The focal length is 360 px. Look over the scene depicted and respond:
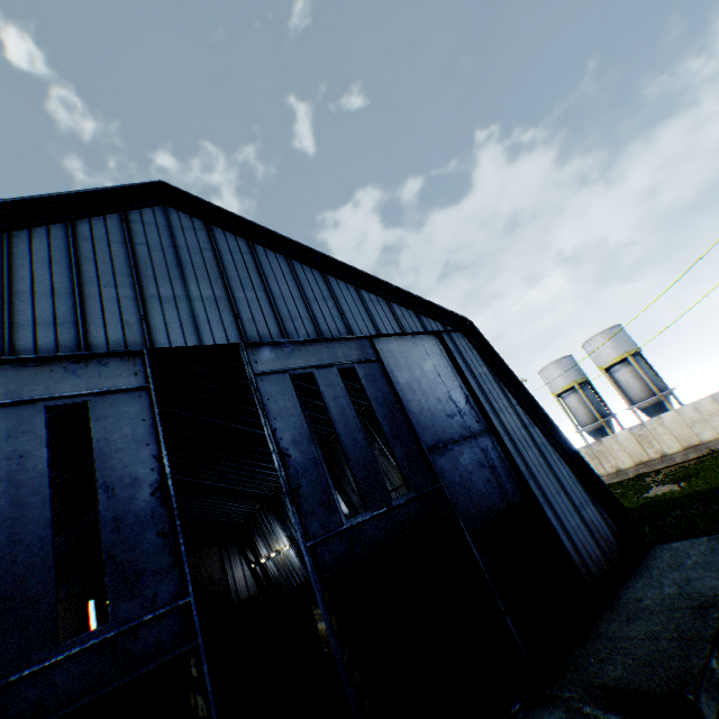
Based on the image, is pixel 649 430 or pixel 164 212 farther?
pixel 649 430

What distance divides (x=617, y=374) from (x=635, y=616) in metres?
32.6

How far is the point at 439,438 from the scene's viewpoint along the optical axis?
1194 cm

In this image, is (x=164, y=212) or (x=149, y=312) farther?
(x=164, y=212)

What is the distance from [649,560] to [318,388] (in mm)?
13225

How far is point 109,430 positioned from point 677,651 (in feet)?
42.9

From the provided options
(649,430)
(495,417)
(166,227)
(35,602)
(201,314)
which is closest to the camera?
(35,602)

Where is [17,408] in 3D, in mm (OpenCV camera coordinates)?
(-6546, 935, 6879)

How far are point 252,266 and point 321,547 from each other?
8.86m

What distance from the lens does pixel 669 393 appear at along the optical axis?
35.3m

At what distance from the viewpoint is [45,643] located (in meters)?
5.47

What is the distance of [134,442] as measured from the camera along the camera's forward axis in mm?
7508

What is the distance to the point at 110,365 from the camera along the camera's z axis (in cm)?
811

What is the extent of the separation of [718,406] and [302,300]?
31.5m

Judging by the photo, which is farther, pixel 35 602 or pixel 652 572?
pixel 652 572

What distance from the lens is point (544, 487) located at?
13.1 meters

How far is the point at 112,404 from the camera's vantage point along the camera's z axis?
25.2ft

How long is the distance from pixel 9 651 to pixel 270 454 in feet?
78.3

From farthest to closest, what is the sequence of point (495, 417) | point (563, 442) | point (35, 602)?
point (563, 442), point (495, 417), point (35, 602)

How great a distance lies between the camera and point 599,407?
3862cm

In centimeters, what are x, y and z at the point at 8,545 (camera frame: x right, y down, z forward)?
(-571, 302, 584)

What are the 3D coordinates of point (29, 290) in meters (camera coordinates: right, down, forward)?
(-7.62, -1.60, 8.31)

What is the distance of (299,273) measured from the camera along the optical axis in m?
13.1
